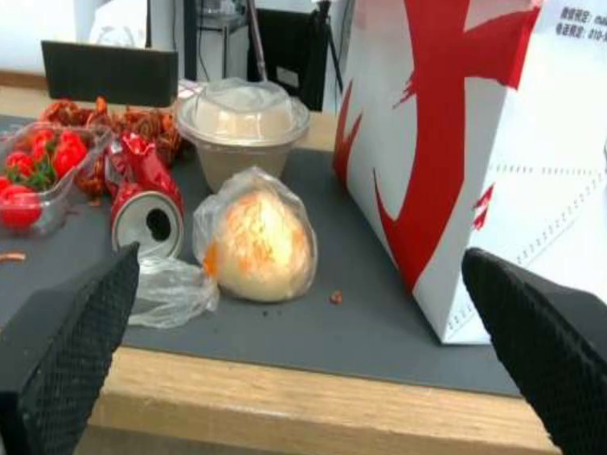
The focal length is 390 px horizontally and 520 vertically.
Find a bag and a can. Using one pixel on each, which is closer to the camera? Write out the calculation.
Bag: at (497, 66), depth ≈ 22.2 cm
Can: at (145, 216), depth ≈ 34.9 cm
Depths: 22.2 < 34.9
Closer: bag
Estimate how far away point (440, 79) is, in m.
0.265
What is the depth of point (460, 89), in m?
0.248
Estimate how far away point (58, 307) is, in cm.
9.6
